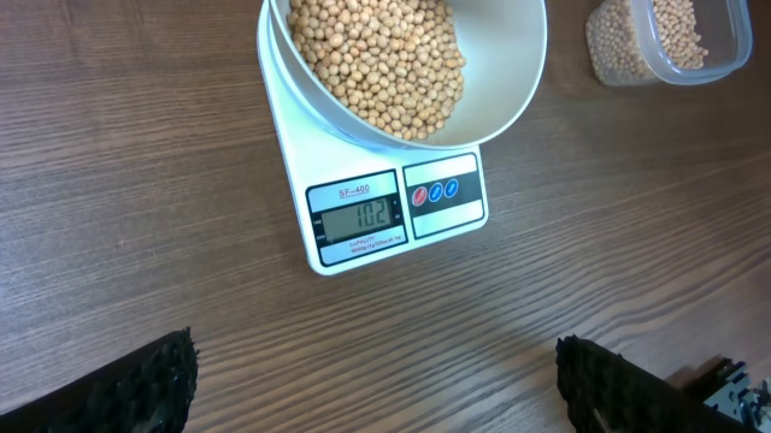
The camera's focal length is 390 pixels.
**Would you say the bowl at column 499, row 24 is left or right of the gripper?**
right

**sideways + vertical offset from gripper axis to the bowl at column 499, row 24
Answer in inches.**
2.9 right / 2.9 up

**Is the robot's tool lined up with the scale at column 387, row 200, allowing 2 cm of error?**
Nope.

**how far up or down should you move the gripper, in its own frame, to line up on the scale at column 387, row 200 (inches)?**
1.6 down

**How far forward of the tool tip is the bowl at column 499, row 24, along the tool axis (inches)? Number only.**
8.6

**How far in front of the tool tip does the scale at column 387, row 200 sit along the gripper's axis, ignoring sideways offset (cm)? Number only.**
18.5

